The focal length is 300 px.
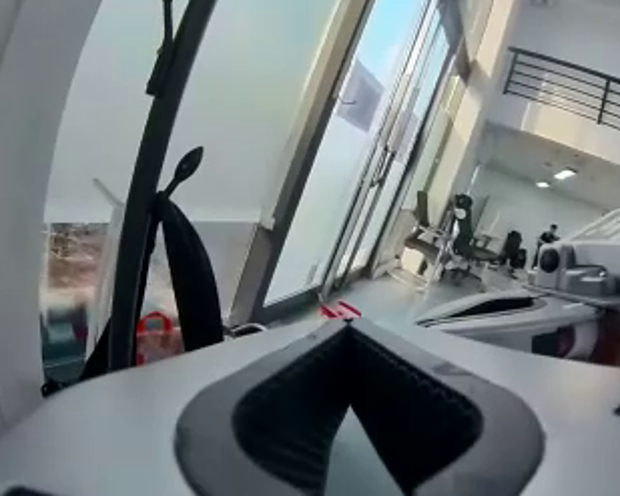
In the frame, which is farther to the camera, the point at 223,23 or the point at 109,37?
the point at 223,23

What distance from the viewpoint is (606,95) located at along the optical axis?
9.378 feet

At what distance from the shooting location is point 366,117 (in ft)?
5.40

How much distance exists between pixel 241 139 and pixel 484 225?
18.120 ft

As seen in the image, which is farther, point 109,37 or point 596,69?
point 596,69

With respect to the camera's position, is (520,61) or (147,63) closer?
(147,63)

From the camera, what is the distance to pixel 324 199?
5.600 feet

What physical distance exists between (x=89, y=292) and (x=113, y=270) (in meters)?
0.56

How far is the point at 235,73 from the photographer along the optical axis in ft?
2.89

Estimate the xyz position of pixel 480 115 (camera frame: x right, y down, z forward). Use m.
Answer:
(2.070, -1.537, 3.069)

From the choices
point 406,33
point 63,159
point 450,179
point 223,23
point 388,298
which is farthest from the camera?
point 450,179

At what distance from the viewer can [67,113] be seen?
0.57 metres

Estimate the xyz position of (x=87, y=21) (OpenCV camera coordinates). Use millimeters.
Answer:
(-296, -264, 274)

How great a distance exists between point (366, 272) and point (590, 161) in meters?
3.96

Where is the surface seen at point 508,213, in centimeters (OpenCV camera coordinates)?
(373.8, -50.0, 503.1)

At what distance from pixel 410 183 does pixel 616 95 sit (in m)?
3.88

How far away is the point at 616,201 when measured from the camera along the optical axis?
3.95 meters

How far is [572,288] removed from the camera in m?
0.15

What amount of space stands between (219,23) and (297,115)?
0.54 metres

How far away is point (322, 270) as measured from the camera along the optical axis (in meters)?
2.11

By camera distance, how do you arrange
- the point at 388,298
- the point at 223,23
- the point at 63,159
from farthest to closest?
the point at 388,298, the point at 223,23, the point at 63,159

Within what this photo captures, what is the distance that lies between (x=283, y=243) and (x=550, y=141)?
4.40 meters

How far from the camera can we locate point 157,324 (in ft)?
3.08
